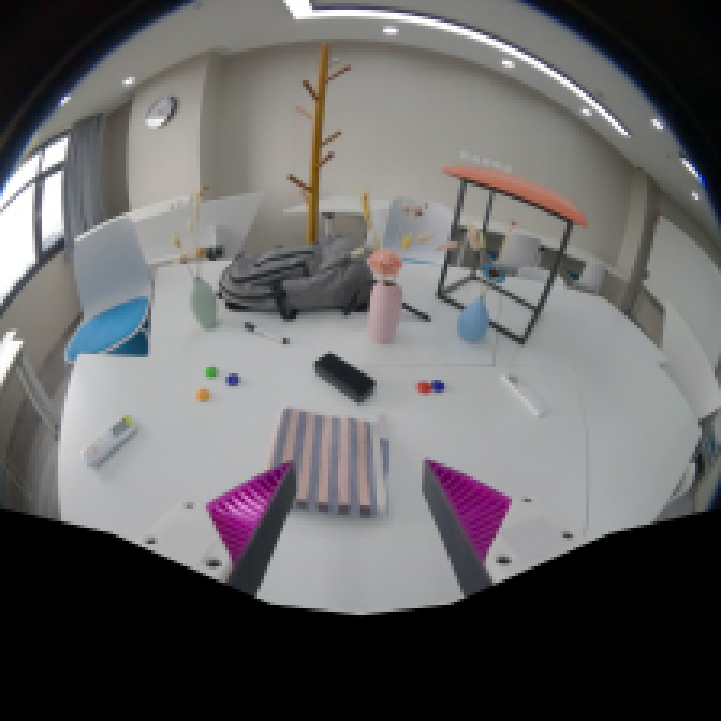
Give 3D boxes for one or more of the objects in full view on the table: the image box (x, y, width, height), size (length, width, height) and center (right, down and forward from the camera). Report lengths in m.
- striped cloth: [267, 409, 119, 106]; [0.185, 0.184, 0.021]; [-0.055, 0.163, 0.441] m

